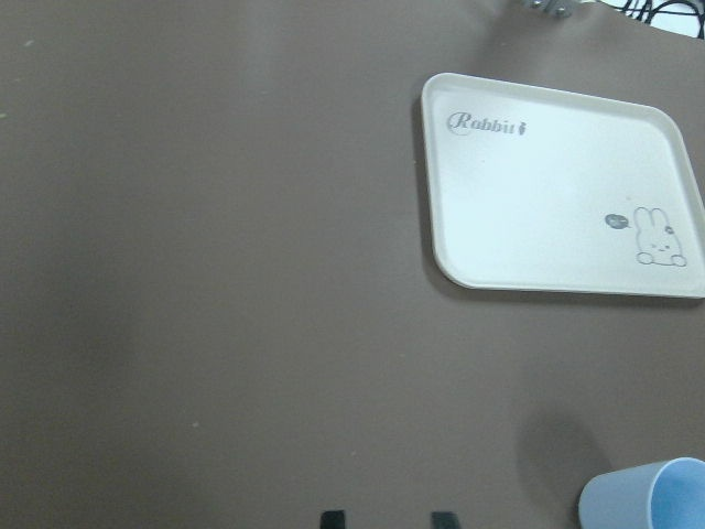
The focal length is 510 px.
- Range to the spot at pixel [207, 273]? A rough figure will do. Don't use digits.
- thirty-eight centimetres
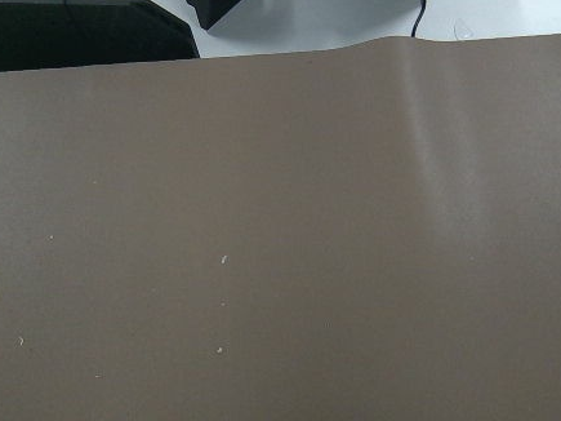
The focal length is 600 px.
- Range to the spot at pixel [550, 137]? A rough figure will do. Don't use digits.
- forty-nine centimetres
